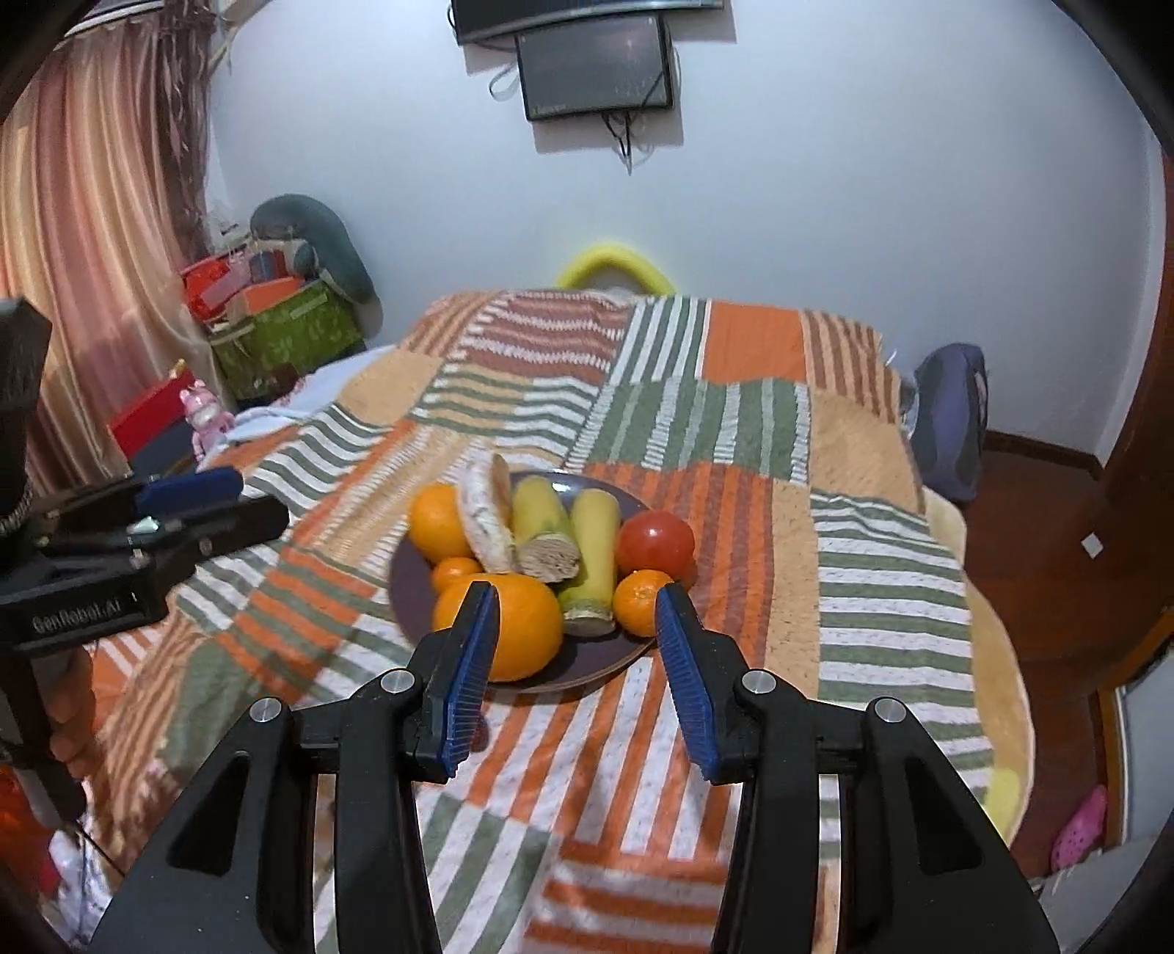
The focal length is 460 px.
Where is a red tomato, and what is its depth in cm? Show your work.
Pixel: (654, 541)
Opposite edges: (616, 540), (694, 547)
Size in the image = √((694 - 616)² + (547 - 540)²) = 78 px
Actual size ≈ 4.7 cm
Distance = focal length · actual size / size in the image = 460 · 4.7 / 78 = 27.7 cm
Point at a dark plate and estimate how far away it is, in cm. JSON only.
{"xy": [585, 660], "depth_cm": 23.9}
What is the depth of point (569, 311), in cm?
57.9
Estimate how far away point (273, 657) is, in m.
0.251
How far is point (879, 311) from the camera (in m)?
1.042
